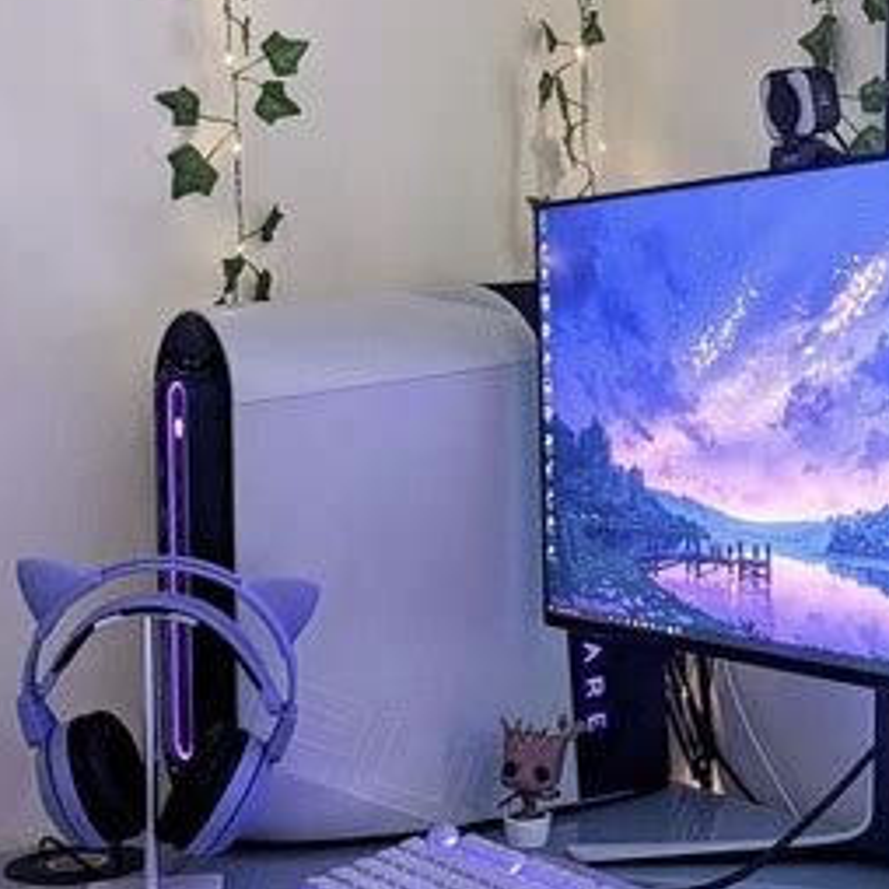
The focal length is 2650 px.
**How far is the pc tower case at <386, 554> from where the picture was taken? I need it in metres.**
2.1m.

